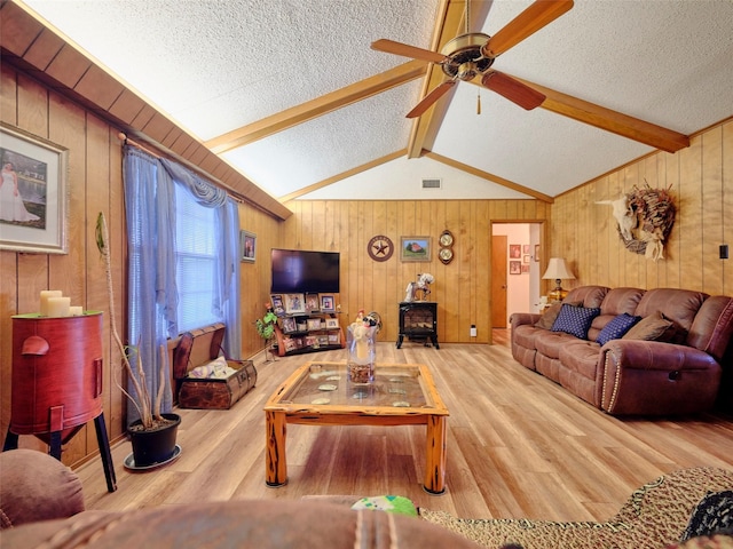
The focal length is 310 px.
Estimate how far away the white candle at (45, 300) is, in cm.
139.3
